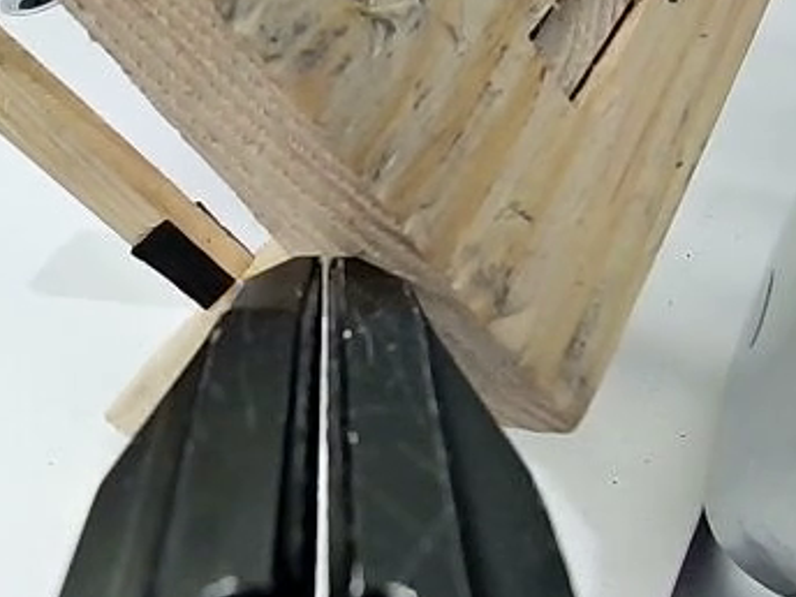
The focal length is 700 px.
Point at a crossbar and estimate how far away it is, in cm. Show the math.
Pixel: (45, 102)
Edge pixels: (21, 149), (73, 90)
Size in the image = sqrt((73 - 21)^2 + (149 - 90)^2) = 79 px
Physical size ≈ 1.9 cm
Depth = focal length * physical size / size in the image = 700 * 1.9 / 79 = 16.8 cm
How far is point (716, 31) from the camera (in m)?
0.141
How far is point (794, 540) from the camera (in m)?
0.133
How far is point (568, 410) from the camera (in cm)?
10.7
